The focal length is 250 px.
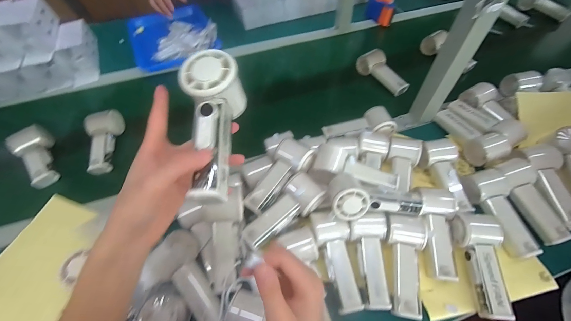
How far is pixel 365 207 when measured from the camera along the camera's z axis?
38.6 centimetres

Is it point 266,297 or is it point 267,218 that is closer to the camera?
point 266,297

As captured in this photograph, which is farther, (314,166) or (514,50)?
(514,50)

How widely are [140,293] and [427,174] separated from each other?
1.811 ft

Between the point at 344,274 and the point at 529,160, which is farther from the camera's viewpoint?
the point at 529,160

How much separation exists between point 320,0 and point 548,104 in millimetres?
726

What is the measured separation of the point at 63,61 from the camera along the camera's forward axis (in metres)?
0.714

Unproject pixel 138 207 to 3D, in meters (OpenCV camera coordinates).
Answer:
(-0.119, 0.038, 0.202)

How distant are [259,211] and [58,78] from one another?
79.4 centimetres

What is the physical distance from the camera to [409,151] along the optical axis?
1.593ft

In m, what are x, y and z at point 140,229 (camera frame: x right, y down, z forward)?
(-0.124, 0.059, 0.212)

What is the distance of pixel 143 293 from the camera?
1.222 ft

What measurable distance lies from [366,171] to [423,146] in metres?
0.144

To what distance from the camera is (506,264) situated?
1.376ft

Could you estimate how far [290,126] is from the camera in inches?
31.94

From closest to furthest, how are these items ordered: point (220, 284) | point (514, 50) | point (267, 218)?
point (220, 284) → point (267, 218) → point (514, 50)

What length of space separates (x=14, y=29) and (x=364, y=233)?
0.991 m

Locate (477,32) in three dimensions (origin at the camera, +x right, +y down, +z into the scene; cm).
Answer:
(31.5, -21.0, 40.7)

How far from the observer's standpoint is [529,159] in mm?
469

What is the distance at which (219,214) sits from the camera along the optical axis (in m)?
0.389

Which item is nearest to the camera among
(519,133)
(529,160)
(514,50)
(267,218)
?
(267,218)

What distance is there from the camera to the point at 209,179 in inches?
8.72

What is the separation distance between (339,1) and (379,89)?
334 millimetres
